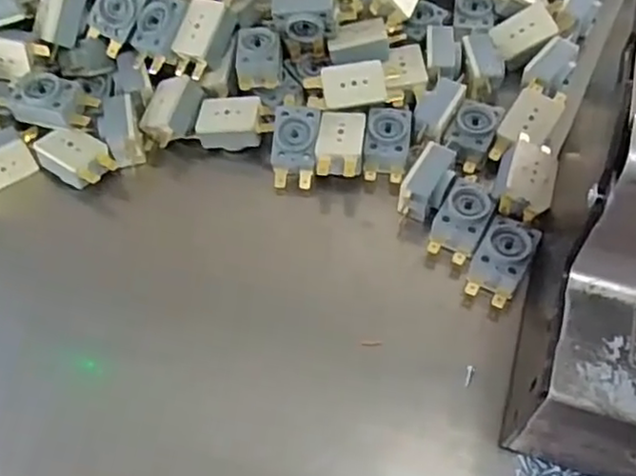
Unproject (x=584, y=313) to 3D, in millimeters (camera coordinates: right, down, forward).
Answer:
(103, 29, 250)

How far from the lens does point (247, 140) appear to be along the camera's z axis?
1.310 feet

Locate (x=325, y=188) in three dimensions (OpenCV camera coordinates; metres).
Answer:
(0.004, -0.031, 0.398)

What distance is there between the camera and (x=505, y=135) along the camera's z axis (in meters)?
0.38

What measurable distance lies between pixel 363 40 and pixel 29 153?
218 mm

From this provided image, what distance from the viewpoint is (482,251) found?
0.34m

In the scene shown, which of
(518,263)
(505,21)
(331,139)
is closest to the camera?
(518,263)

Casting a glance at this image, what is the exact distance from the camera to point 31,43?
398 millimetres

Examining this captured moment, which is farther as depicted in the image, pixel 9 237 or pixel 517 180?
pixel 9 237

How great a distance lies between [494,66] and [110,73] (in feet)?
0.80

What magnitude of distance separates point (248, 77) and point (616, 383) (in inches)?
10.52

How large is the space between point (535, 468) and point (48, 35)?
0.37 meters

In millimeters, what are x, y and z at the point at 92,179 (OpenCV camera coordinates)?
(-133, -35, 382)

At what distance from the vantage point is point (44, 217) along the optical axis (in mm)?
407

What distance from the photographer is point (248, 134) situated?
39.5 cm

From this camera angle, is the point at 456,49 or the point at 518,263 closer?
the point at 518,263

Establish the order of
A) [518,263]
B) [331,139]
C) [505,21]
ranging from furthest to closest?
[505,21]
[331,139]
[518,263]

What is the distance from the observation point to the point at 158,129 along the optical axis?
1.299 feet

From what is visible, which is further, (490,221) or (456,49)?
(456,49)

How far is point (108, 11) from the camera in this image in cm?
40.6

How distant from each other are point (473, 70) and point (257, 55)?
0.13 meters

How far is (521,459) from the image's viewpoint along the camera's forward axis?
0.30 meters

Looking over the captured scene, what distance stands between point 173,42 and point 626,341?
308mm
